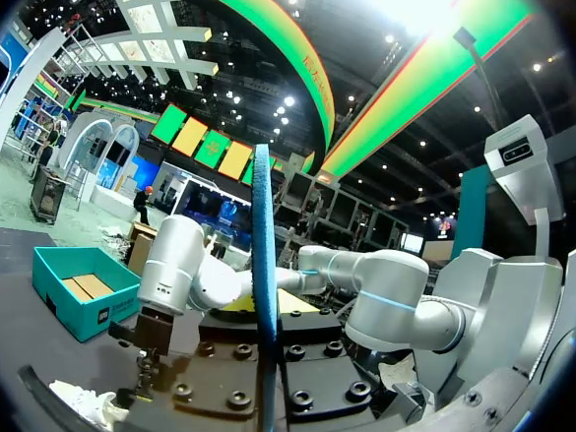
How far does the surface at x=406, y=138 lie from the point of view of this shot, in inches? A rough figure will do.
201in
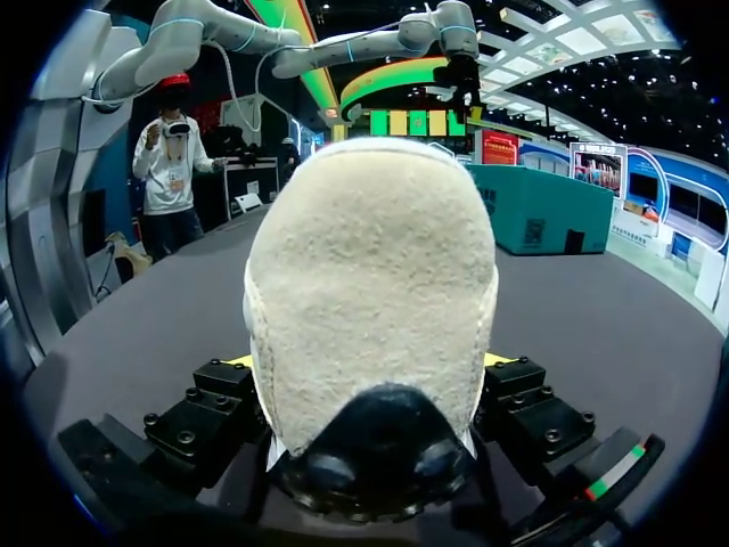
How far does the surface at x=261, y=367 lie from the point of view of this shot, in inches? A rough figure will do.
2in
